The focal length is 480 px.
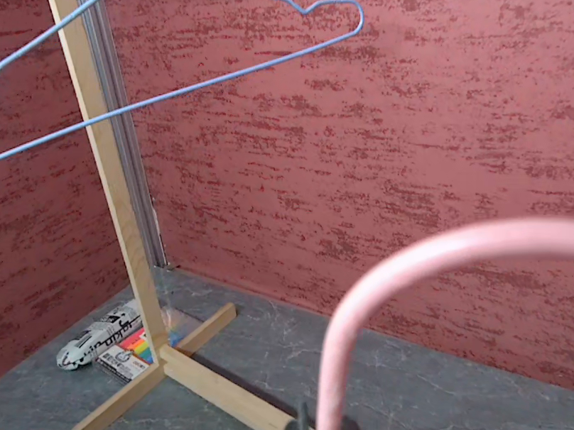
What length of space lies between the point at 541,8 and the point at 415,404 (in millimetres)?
440

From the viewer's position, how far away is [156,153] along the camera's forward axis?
0.876 meters

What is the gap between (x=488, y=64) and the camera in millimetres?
485

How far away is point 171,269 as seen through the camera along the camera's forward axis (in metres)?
0.981

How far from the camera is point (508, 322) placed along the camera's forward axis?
602 mm

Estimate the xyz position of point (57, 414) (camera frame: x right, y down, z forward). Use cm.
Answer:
(-29.9, 24.2, 67.0)

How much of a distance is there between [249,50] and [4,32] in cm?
36.9

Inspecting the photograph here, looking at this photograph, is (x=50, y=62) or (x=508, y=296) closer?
(x=508, y=296)

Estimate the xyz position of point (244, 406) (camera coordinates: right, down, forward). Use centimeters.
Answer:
(-4.8, 21.2, 59.6)

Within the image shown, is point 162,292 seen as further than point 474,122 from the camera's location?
Yes

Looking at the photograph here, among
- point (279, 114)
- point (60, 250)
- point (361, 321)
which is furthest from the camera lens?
point (60, 250)

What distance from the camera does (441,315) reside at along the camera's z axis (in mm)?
658

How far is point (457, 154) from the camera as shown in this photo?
548 mm

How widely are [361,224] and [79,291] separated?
534 mm

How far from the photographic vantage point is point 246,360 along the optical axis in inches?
27.79

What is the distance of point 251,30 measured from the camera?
0.645 m

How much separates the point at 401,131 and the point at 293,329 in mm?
336
